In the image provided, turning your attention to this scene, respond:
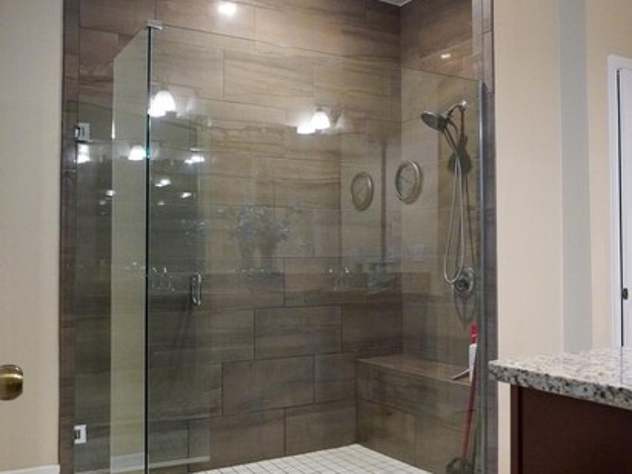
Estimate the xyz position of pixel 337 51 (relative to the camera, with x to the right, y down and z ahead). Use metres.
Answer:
(0.14, -1.23, 4.24)

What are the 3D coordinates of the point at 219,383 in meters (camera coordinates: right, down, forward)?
(-0.54, 0.82, 3.57)

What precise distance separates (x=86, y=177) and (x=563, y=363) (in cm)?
273

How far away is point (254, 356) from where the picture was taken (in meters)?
3.70

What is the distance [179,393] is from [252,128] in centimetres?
150

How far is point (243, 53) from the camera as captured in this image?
3583 millimetres

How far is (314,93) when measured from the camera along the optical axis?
3.71 m

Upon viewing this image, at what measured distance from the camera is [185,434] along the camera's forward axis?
3350mm

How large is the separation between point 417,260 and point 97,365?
1859 mm

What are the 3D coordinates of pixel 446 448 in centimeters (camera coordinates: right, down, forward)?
(70, 113, 341)

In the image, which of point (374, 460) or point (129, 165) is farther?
point (374, 460)

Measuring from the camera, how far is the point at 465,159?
3.44 m

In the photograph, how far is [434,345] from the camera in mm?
3701

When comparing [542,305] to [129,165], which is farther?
[542,305]

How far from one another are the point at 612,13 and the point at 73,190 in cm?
306

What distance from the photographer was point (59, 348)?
130 inches

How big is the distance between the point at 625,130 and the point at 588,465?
9.20 ft

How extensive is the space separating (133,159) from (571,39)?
2.40m

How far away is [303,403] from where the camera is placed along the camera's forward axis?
12.5 ft

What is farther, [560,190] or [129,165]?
[560,190]

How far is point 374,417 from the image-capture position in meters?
3.85
